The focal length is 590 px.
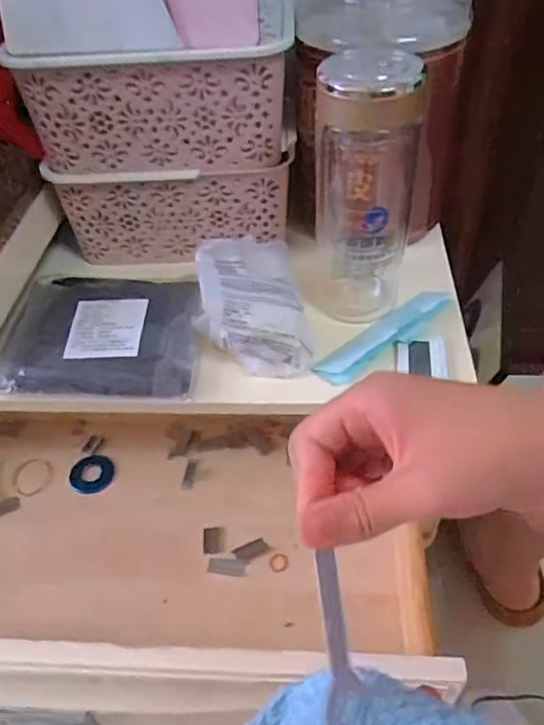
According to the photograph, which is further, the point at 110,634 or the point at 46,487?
the point at 46,487

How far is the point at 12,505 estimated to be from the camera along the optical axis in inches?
22.94

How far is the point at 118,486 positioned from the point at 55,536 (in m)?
0.073

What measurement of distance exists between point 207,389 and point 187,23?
0.276m

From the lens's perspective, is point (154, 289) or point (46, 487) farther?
point (46, 487)

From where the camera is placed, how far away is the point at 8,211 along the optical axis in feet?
1.698

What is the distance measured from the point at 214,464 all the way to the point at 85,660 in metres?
0.257

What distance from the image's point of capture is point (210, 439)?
0.627 m

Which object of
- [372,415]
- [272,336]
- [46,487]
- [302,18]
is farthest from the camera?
[46,487]

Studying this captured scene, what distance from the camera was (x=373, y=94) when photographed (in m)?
0.394

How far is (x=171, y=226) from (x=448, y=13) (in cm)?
30.5

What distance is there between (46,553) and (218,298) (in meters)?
0.297

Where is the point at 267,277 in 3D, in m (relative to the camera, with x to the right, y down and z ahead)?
(-0.003, -0.070, 0.496)

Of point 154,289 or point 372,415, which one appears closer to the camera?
point 372,415

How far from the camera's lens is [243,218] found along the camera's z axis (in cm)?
57.2

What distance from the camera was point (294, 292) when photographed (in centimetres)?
49.8

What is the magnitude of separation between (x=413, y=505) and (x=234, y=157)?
391 mm

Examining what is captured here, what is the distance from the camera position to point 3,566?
1.770ft

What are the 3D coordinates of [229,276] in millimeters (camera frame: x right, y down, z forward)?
(-34, -69, 479)

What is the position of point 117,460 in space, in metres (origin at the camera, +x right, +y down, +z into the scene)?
(-0.160, 0.102, 0.612)

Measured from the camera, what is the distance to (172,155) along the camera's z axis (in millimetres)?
525

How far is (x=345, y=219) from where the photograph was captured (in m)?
0.588

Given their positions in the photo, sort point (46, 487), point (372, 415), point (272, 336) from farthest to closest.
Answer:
point (46, 487) → point (272, 336) → point (372, 415)
